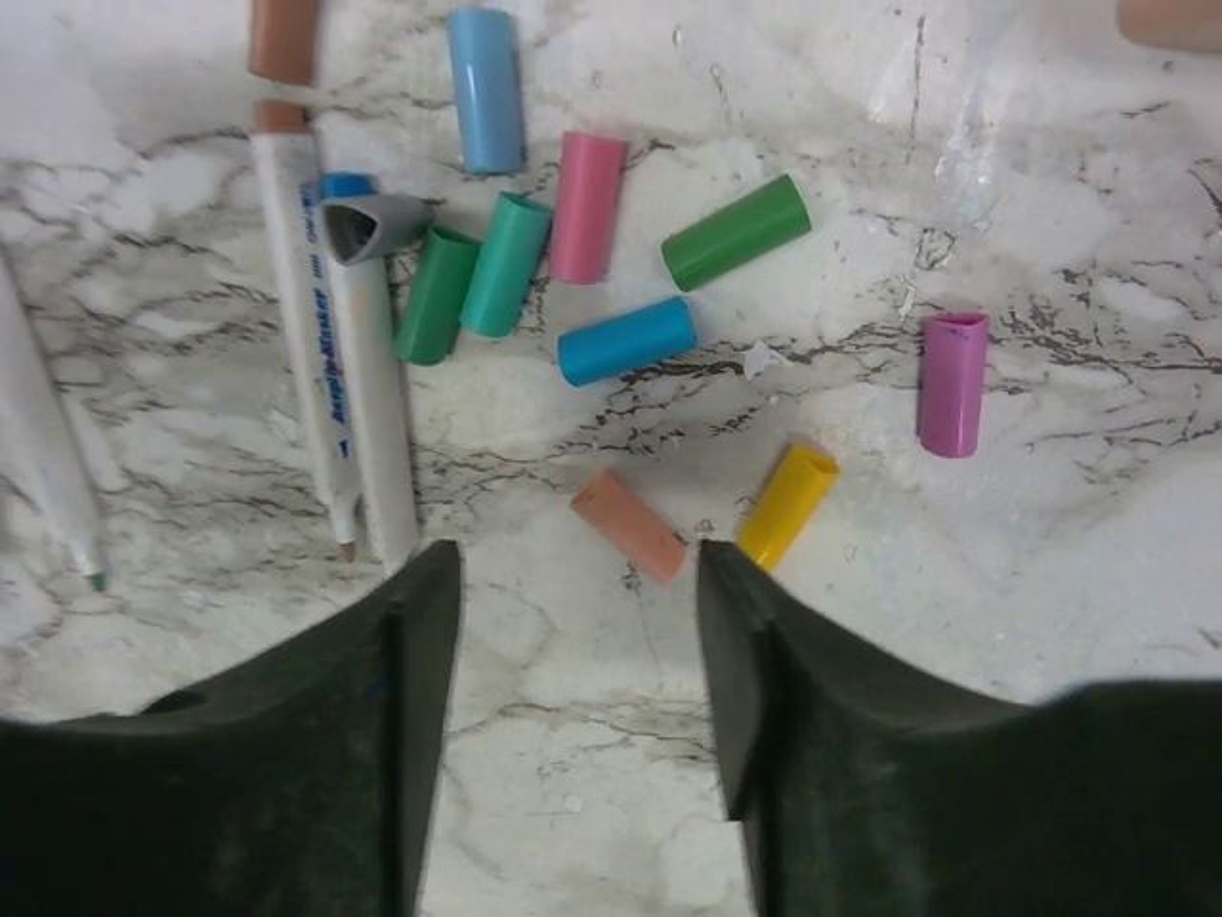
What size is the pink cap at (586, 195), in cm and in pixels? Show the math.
Physical span ≈ 2.9 cm
Opposite edges: (574, 281), (596, 136)
Span in the image = sqrt((596 - 574)^2 + (281 - 136)^2) = 147 px
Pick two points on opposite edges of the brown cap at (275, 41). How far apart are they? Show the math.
Physical span ≈ 1.2 cm
Opposite edges: (251, 40), (314, 43)
Span in the image = sqrt((314 - 251)^2 + (43 - 40)^2) = 63 px
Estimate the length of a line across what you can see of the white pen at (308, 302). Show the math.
Physical span ≈ 11.4 cm
Opposite edges: (276, 100), (349, 560)
Span in the image = sqrt((349 - 276)^2 + (560 - 100)^2) = 466 px
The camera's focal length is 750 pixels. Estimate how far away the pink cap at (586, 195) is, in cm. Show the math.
Depth = focal length * physical span / span in the image = 750 * 2.9 / 147 = 14.8 cm
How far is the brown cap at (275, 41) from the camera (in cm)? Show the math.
Depth = focal length * physical span / span in the image = 750 * 1.2 / 63 = 14.3 cm
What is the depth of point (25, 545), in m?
0.22
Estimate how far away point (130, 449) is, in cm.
20.5
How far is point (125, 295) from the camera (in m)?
0.19
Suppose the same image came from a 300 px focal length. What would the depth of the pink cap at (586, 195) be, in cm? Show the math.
Depth = focal length * physical span / span in the image = 300 * 2.9 / 147 = 5.9 cm
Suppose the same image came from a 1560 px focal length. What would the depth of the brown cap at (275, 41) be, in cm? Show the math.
Depth = focal length * physical span / span in the image = 1560 * 1.2 / 63 = 29.7 cm
